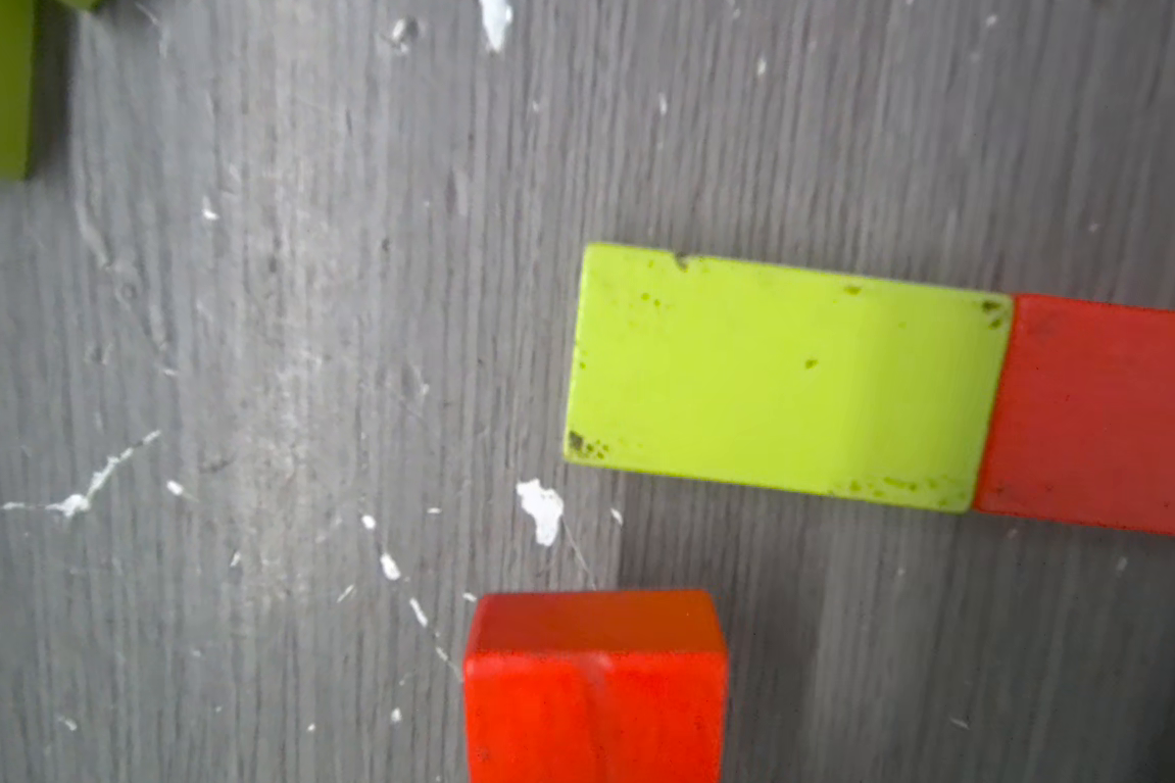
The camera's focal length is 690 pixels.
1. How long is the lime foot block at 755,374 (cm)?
Around 6.0 cm
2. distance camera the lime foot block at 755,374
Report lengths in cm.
Around 9.8 cm
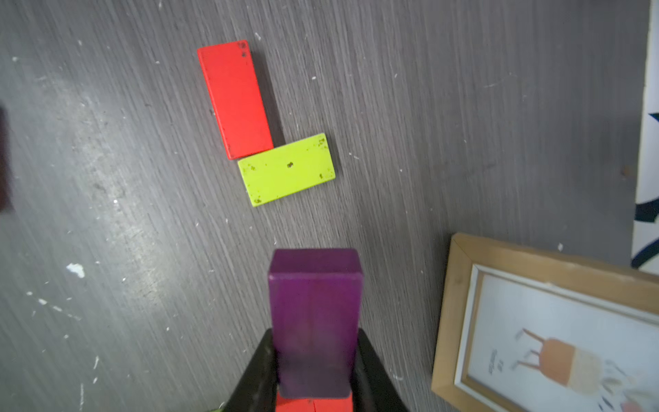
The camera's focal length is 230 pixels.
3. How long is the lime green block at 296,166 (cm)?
Around 6.0 cm
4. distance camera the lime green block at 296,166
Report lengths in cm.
Around 15.5 cm
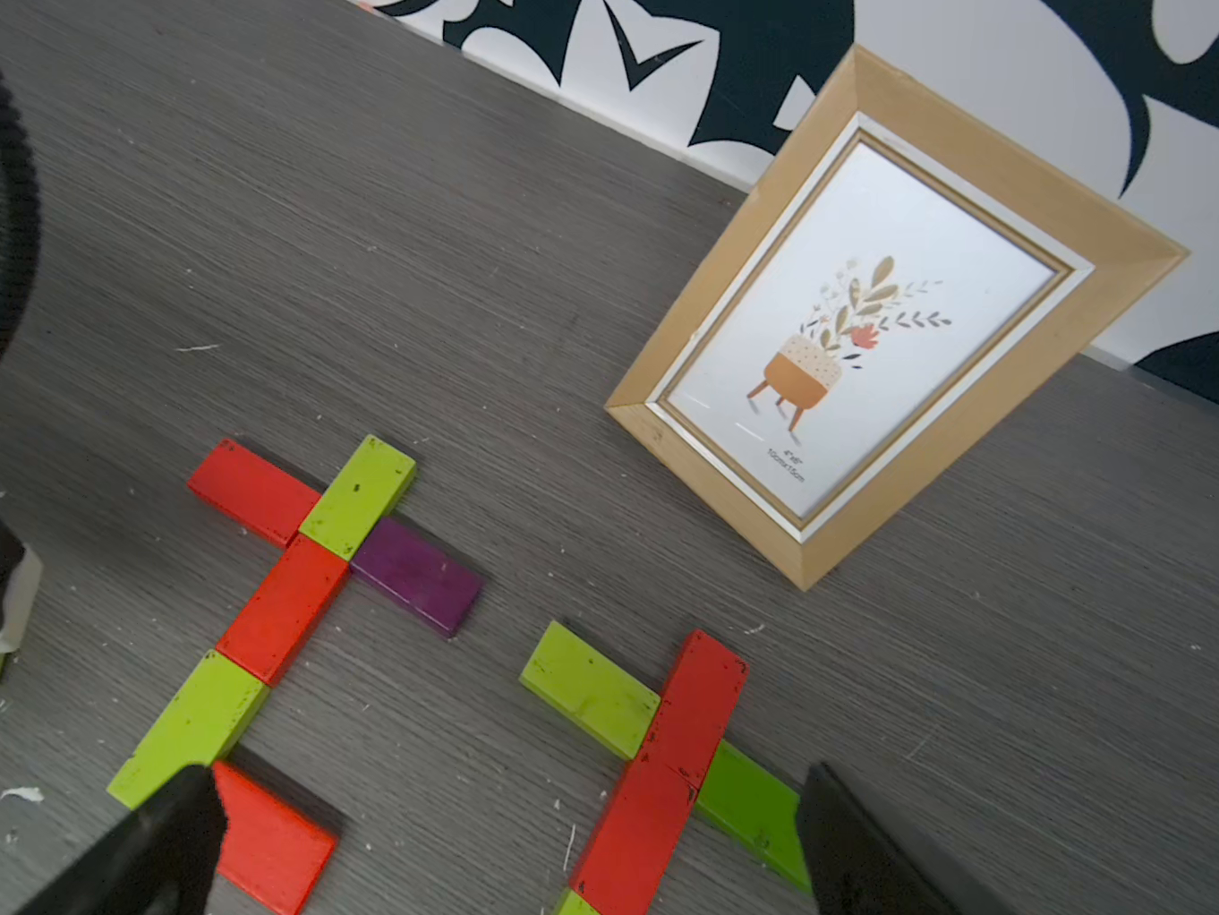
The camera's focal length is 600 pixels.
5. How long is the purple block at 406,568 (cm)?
Around 5.9 cm
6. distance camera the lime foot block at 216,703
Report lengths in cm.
Around 25.5 cm
